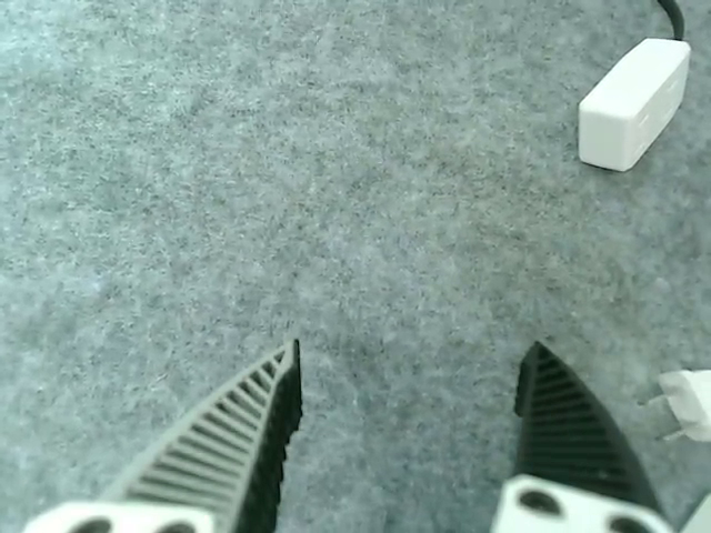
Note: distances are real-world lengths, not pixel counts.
<question>How far is it from point (683, 47) over to point (154, 86)?</question>
<answer>roughly 0.189 meters</answer>
<question>Compared with point (501, 482), is point (399, 156) closer to the camera? Reply YES or NO.</question>
<answer>NO</answer>
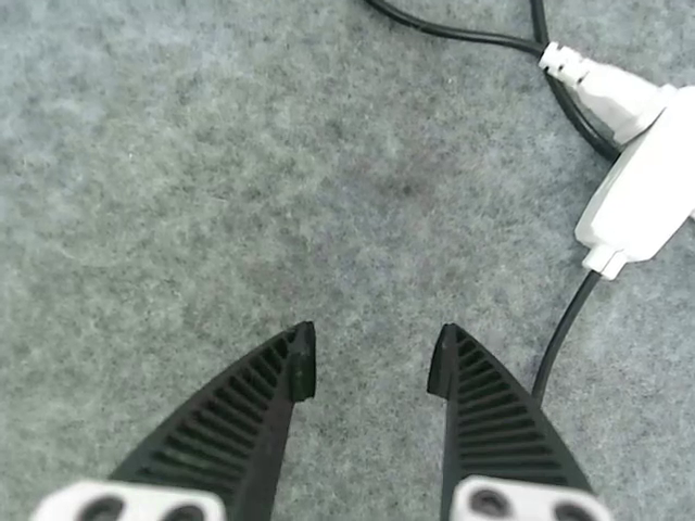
<question>How far is it from point (324, 217) over to point (251, 205)?</question>
<answer>roughly 0.022 meters</answer>
